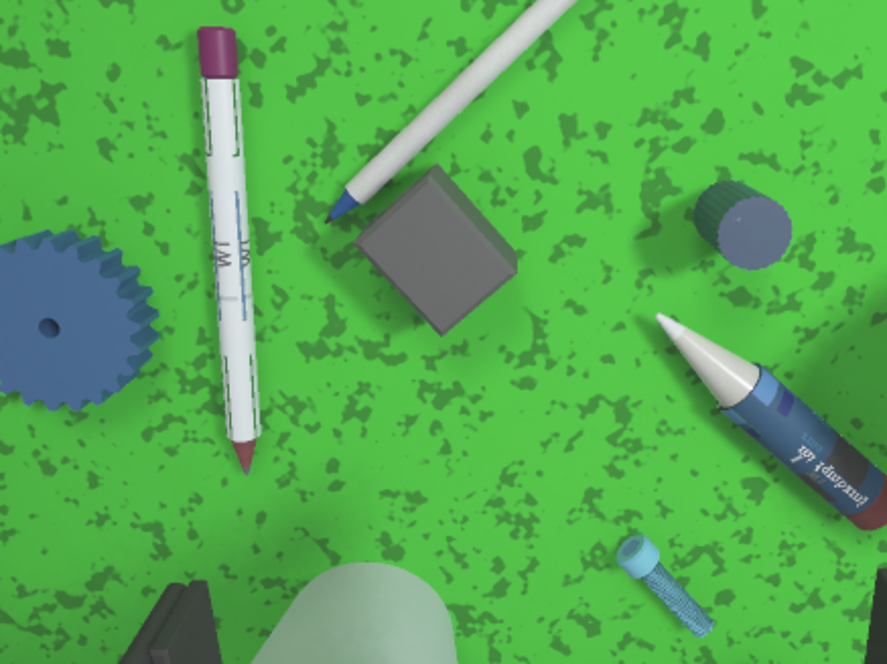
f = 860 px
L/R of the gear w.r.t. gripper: left
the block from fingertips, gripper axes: left by 0.024 m / up by 0.024 m / forward by 0.116 m
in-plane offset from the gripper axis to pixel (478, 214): left by 0.015 m / up by 0.029 m
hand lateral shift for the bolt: right by 0.042 m
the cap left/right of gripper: right
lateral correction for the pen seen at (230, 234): left
